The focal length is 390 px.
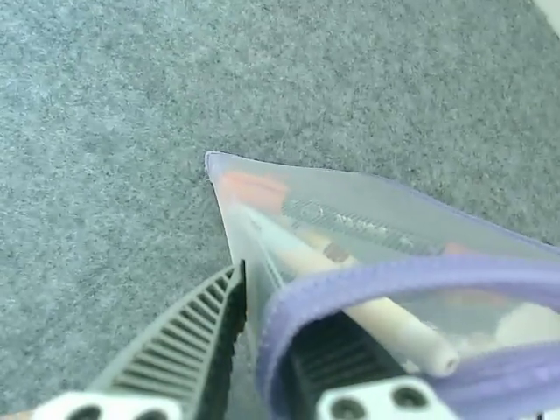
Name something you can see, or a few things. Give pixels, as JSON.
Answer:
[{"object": "cream pen", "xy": [385, 319]}]

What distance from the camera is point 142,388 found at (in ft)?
0.264

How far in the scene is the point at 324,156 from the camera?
0.307 meters

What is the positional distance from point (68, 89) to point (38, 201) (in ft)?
0.245

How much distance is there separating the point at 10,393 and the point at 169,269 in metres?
0.115

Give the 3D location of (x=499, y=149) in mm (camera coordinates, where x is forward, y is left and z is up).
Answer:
(357, -198, 54)

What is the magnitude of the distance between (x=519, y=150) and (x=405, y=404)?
360mm

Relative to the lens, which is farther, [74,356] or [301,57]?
[301,57]

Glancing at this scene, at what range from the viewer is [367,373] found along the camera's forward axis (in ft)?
0.277

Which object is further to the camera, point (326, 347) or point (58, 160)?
point (58, 160)

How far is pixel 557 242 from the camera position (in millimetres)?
369

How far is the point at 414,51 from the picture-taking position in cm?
33.6

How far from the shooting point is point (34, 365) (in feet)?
0.789

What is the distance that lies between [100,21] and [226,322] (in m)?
0.246

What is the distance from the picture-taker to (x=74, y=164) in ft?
0.839

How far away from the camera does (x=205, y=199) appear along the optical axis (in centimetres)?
27.9

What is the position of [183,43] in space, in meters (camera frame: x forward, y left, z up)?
(0.280, 0.067, 0.117)

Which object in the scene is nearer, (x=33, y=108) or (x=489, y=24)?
(x=33, y=108)
